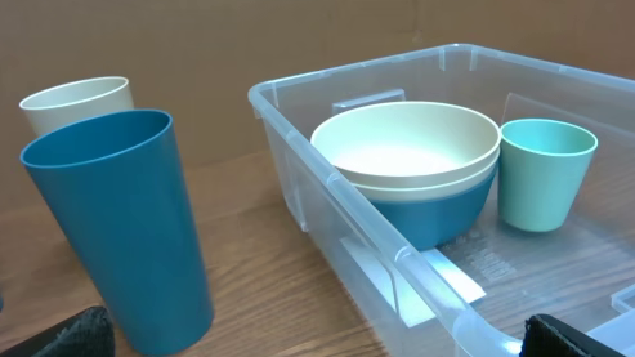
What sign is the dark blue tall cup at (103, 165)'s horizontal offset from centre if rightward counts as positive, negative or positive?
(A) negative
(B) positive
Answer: (A) negative
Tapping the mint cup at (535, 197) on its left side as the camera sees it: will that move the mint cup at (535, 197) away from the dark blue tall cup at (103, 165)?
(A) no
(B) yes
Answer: (B) yes
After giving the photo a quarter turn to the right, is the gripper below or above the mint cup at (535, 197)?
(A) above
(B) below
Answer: (A) above
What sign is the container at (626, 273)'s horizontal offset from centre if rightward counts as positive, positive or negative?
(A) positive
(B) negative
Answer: (A) positive
